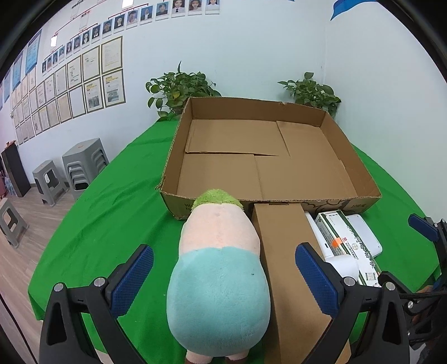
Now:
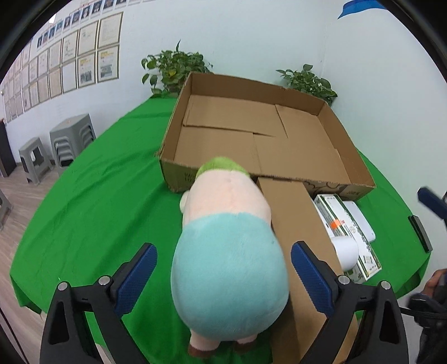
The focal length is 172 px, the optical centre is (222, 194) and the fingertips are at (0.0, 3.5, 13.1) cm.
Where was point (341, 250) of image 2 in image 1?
[341, 269]
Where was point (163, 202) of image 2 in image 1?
[168, 229]
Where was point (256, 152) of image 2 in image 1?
[258, 174]
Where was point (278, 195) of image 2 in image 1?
[274, 219]
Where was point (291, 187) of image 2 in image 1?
[288, 210]
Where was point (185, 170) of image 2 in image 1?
[184, 201]
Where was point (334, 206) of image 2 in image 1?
[336, 223]
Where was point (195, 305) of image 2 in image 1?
[179, 326]
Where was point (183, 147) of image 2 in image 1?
[186, 175]
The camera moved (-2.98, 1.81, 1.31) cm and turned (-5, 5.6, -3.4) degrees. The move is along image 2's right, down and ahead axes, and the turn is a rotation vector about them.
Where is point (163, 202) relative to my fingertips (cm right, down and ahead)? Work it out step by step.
Match in image 1: (168, 229)
Lens distortion: small
Corrected for the turn = (168, 229) rotated by (5, -5.6, 3.4) degrees = (148, 211)
Shift in x = 148 − 163 = -15 px
Pixels from centre = 148 − 222 = -74 px
Depth = (focal length × move right − pixels from centre × move ahead) / shift = (172 × (-2.98) − (-74) × 1.31) / (-15) = (-512.56 − (-96.94)) / (-15) = -415.62 / (-15) = 27.7 cm
Right of the camera ≈ -9.9 cm
Down from the camera ≈ 1.4 cm
Offset = (right, down, depth) − fingertips = (-9.9, 1.4, 27.7) − (0.0, 3.5, 13.1) = (-9.9, -2.1, 14.6) cm
Between the fingers? no
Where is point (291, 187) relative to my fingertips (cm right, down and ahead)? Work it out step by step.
Match in image 1: (288, 210)
Lens distortion: small
Corrected for the turn = (288, 210) rotated by (5, -5.6, 3.4) degrees = (268, 198)
Shift in x = 268 − 291 = -23 px
Pixels from centre = 268 − 222 = 46 px
Depth = (focal length × move right − pixels from centre × move ahead) / shift = (172 × (-2.98) − 46 × 1.31) / (-23) = (-512.56 − 60.26) / (-23) = -572.82 / (-23) = 24.9 cm
Right of the camera ≈ 10.5 cm
Down from the camera ≈ -1.0 cm
Offset = (right, down, depth) − fingertips = (10.5, -1.0, 24.9) − (0.0, 3.5, 13.1) = (10.5, -4.5, 11.8) cm
Between the fingers? no
